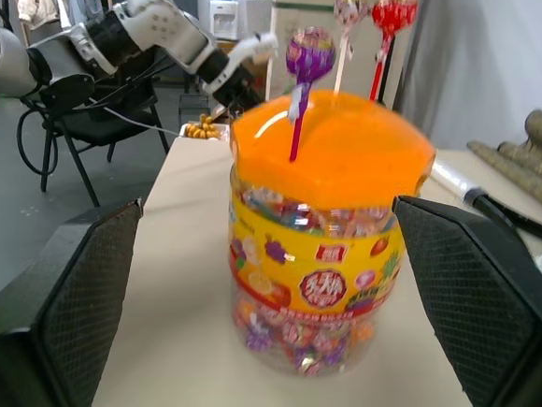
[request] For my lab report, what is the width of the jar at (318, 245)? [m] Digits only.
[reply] 0.132
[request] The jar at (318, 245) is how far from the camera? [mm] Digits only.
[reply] 241
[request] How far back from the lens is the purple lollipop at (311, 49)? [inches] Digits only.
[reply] 7.5
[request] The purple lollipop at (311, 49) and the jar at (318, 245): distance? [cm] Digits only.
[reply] 12.3
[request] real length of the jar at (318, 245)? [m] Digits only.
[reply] 0.241
